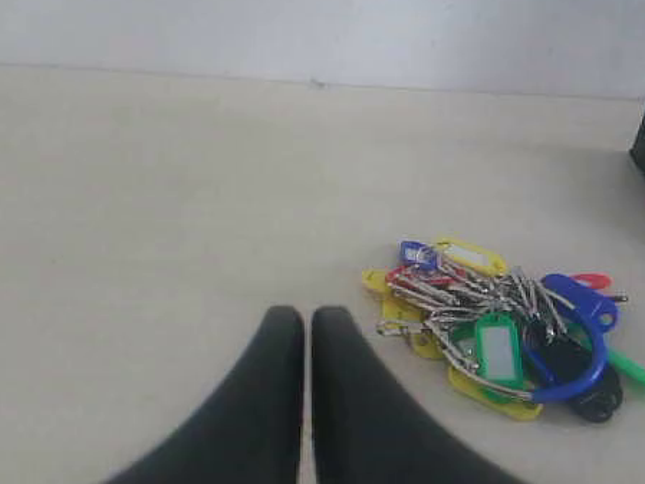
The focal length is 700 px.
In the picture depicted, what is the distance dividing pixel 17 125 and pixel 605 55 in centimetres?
53.2

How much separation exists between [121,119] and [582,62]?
432 millimetres

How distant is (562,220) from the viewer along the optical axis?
1.670 feet

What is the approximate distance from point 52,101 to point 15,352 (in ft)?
1.008

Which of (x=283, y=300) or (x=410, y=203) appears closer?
(x=283, y=300)

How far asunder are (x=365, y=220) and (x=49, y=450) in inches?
9.86

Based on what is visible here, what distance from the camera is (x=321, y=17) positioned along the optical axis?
647mm

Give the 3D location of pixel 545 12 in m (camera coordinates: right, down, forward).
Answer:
(0.204, -0.211, 0.643)

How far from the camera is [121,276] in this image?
0.429 meters

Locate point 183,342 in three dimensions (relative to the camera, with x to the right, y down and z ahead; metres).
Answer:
(-0.076, 0.055, 0.390)

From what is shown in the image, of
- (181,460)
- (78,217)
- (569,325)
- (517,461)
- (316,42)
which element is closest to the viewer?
(181,460)

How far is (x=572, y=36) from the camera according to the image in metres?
0.659

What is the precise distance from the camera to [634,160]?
1.917ft

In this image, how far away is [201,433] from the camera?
7.6 cm

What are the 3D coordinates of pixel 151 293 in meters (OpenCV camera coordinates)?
(-0.101, 0.030, 0.419)

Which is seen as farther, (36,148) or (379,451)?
(36,148)

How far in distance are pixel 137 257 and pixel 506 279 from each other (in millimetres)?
226

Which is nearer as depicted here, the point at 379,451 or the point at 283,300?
the point at 379,451

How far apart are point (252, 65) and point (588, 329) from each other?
0.413 meters

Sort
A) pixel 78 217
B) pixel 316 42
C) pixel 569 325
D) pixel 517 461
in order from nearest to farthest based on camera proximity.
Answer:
pixel 517 461
pixel 569 325
pixel 78 217
pixel 316 42

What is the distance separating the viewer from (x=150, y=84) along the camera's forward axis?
65.6 centimetres

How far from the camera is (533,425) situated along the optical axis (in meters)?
0.360

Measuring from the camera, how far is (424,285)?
1.350 feet
